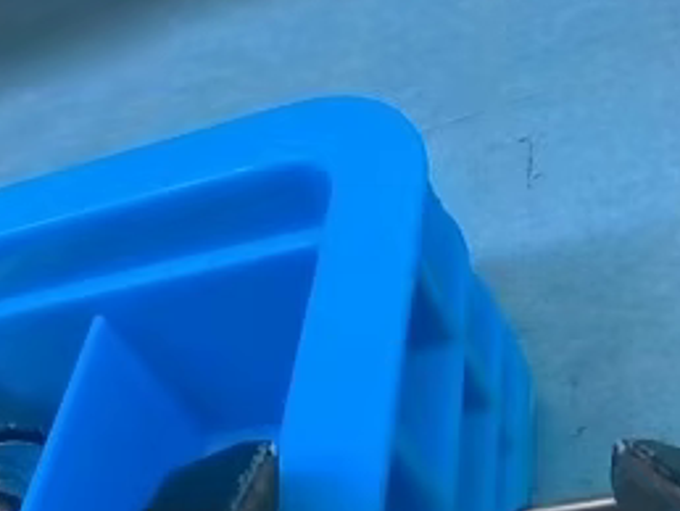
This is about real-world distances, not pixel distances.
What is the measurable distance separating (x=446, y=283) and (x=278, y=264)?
2.9cm

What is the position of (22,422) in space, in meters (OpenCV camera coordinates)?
(-0.054, 0.029, 0.174)

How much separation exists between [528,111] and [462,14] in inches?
1.99

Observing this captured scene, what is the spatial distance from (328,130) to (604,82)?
10.8 cm

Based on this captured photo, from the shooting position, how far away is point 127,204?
15.6cm

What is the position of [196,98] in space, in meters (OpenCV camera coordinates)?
(-0.041, -0.044, 0.307)

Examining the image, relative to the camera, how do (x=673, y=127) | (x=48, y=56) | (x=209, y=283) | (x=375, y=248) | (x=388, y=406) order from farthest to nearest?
(x=48, y=56) > (x=673, y=127) > (x=209, y=283) > (x=375, y=248) > (x=388, y=406)

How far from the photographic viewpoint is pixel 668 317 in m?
0.182

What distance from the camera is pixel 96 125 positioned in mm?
321

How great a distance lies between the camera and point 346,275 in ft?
0.412

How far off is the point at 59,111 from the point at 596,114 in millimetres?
183

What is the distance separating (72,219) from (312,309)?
0.177 feet

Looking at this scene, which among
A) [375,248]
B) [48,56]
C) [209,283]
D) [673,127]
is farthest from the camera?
[48,56]

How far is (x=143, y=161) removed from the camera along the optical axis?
16.1 cm

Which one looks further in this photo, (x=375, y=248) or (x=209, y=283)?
(x=209, y=283)

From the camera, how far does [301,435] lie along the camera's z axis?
10.8cm

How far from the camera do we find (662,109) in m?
0.222

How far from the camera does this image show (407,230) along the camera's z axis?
12.7 centimetres

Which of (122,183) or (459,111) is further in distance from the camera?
(459,111)

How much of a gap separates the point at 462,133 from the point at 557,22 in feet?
0.134

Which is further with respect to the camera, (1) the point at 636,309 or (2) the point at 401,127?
(1) the point at 636,309

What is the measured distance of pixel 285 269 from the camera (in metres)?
0.155

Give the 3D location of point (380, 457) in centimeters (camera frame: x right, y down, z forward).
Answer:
(0.4, 2.0, 10.2)
